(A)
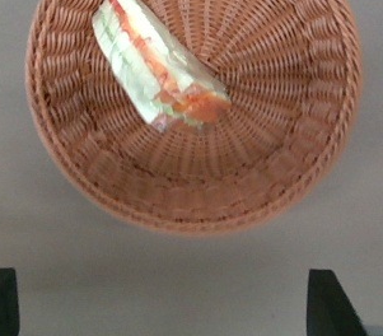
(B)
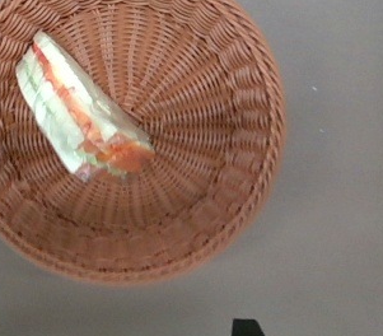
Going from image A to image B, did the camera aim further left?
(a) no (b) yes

(a) no

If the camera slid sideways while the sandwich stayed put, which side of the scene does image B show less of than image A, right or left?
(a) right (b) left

(b) left

